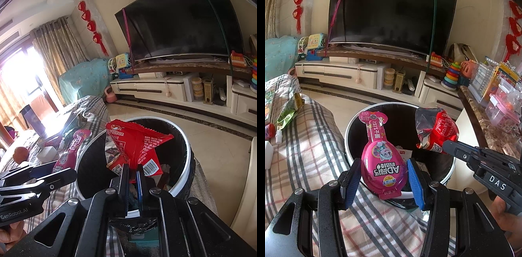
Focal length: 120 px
1. Could you estimate how far the green wrapper at 289,112 is from the camera?
a) 140mm b) 439mm c) 204mm d) 299mm
c)
2. Check whether the distance from the camera to the pink bottle-shaped snack packet at 382,158 is below 50mm.
a) Yes b) No
b)
3. Which is farther from the spot the photo was taken from, the spot at 479,139 or the red bag at 436,130?
a) the spot at 479,139 b) the red bag at 436,130
a)
4. Find the distance between the small white bottle at 278,135 and the camera.
a) 164mm b) 795mm c) 1750mm d) 362mm
a)
5. What's the camera depth reading for the cluttered marble counter at 488,126?
a) 398mm b) 273mm
a)
6. What depth does the camera see the spot at 379,182 at?
a) 25mm b) 49mm c) 97mm
c)
